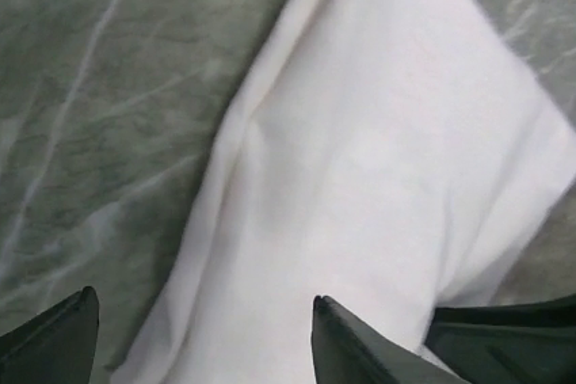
Q: Measured only along the gripper's pointing direction, how far away from the fingertips is the white cloth at (x=393, y=156)?
(A) 4 centimeters (B) 2 centimeters (C) 10 centimeters (D) 6 centimeters
A: C
Q: For alignment with the white cloth at (x=393, y=156), would you move the gripper left or right?
(A) left (B) right
A: B
